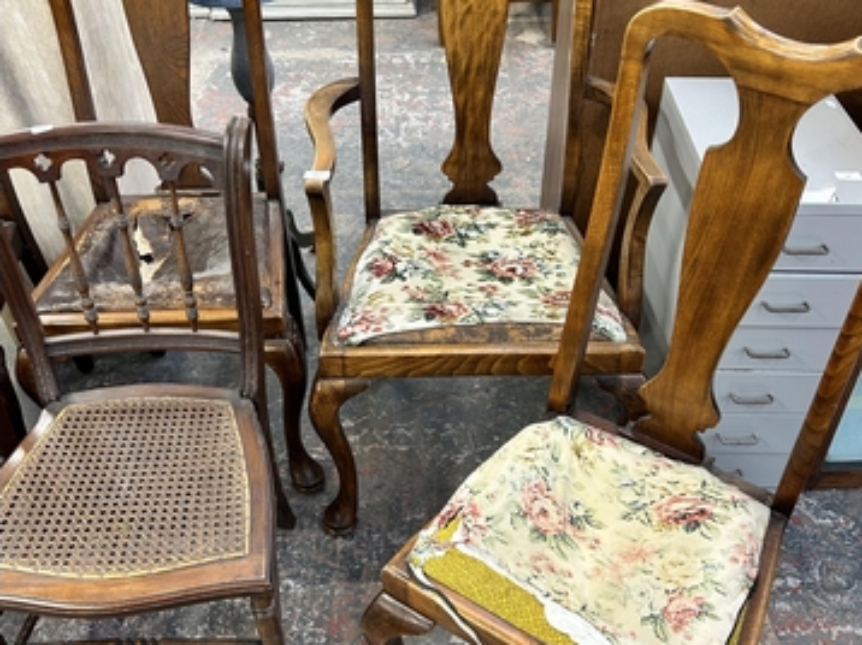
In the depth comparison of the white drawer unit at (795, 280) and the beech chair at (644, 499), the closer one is the beech chair.
